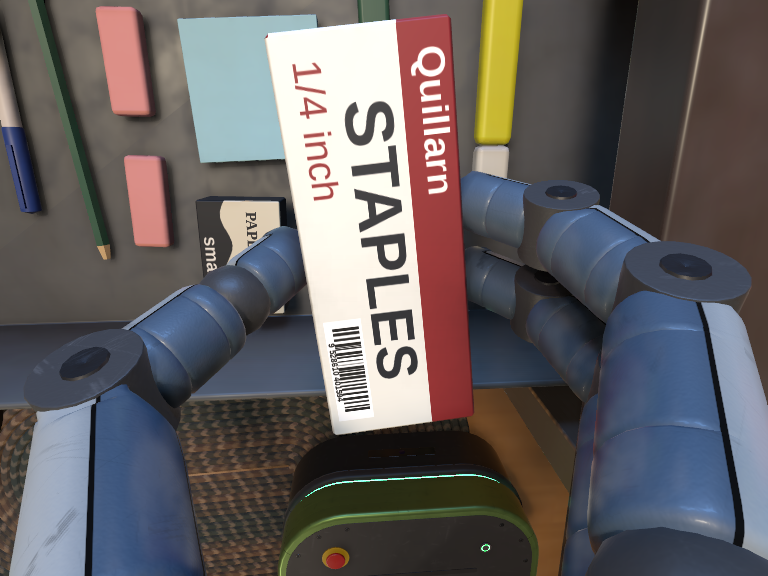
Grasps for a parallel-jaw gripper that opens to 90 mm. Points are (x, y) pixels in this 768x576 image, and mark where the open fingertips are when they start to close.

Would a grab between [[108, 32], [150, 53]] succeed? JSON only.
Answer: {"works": false, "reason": "too_narrow"}

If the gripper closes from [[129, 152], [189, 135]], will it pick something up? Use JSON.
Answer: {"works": false, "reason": "misses"}

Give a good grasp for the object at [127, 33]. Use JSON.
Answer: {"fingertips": [[92, 63], [170, 64]]}

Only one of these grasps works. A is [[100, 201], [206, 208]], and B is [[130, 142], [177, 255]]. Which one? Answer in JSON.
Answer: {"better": "B", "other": "blocked"}

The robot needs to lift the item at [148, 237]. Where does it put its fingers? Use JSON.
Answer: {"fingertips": [[117, 200], [189, 201]]}

